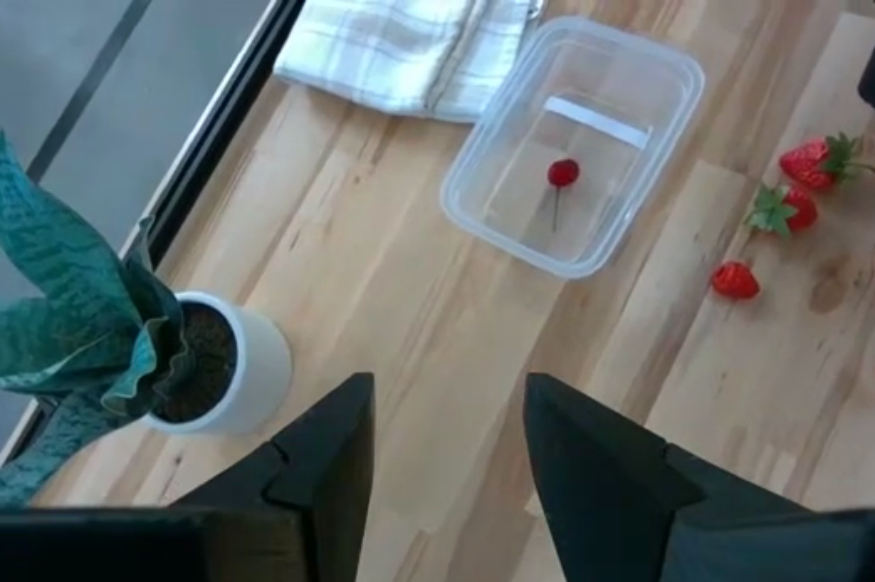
Looking at this photo, which side of the red cherry at (x=565, y=170) holds the large strawberry at (x=818, y=165), left or right?
Options: left | right
right
Seen from the wrist camera, should the robot steer its gripper right or left to retreat from the large strawberry at (x=818, y=165)?
Options: left | right
left
